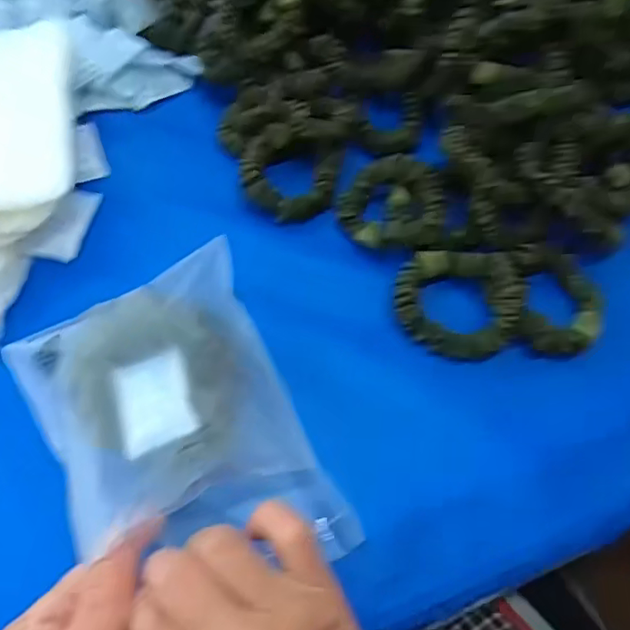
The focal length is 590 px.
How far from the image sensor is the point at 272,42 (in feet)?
1.22

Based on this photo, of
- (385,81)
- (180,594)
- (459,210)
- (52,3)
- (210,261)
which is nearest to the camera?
(180,594)

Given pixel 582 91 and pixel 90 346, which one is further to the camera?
pixel 582 91

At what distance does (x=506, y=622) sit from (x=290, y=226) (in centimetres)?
30.3

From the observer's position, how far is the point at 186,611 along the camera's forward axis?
0.707 ft

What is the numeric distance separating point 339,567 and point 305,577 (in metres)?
0.06

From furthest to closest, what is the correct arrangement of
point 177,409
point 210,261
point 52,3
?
point 52,3 → point 210,261 → point 177,409

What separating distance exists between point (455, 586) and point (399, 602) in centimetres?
2.9

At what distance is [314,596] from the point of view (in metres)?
0.22

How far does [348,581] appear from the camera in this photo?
274mm

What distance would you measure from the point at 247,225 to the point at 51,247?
11.6 centimetres

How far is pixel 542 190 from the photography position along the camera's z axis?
332 millimetres

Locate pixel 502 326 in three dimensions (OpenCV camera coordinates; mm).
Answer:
(100, 6, 312)

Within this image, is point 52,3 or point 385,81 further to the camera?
point 52,3

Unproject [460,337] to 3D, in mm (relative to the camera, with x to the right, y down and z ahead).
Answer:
(79, 12, 319)

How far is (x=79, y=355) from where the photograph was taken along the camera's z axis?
0.945 feet

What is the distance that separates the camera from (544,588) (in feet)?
1.62

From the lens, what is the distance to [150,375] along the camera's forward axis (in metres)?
0.28

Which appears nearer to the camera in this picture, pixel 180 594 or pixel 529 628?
pixel 180 594

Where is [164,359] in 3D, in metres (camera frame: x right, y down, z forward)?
(-0.072, 0.021, 0.280)

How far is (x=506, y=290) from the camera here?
0.32 meters

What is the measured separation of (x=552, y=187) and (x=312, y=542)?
0.758ft

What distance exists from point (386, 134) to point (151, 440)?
246 mm
